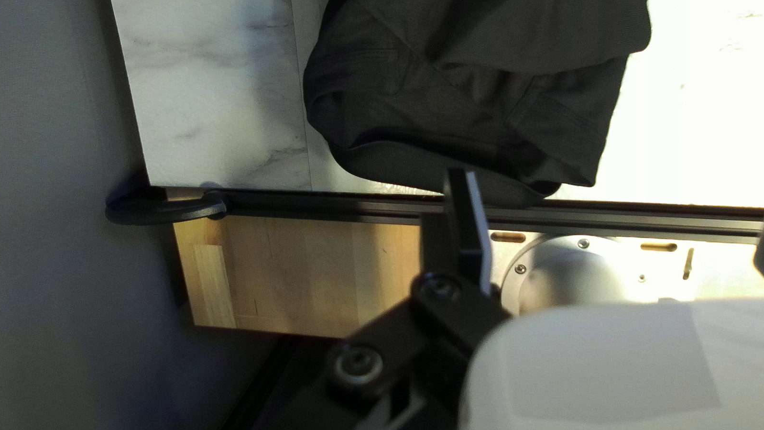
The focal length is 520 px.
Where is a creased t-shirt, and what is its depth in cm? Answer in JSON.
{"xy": [486, 24], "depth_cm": 33.1}
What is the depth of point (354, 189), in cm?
44.3
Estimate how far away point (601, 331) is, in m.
0.07
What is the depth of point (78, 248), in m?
0.43
